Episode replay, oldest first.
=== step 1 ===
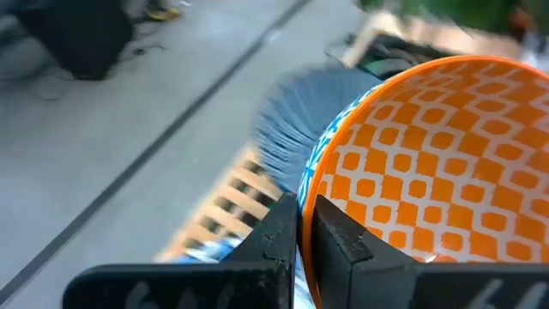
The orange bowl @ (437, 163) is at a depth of 0.14 m.
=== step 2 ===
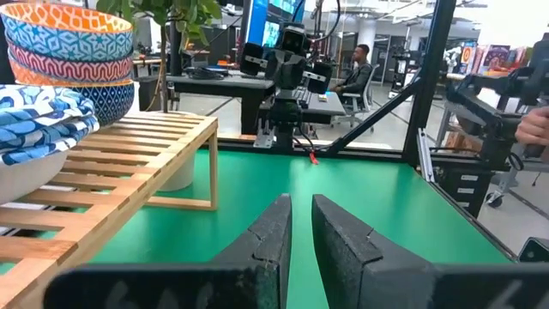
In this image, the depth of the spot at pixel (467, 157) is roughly 0.82 m.
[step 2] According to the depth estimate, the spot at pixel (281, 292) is 0.07 m from the camera.
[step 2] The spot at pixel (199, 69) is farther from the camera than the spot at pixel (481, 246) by 0.74 m.
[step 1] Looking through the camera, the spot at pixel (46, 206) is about 1.39 m away.
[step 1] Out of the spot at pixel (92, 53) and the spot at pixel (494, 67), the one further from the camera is the spot at pixel (92, 53).
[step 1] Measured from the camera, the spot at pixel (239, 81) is 1.67 m away.
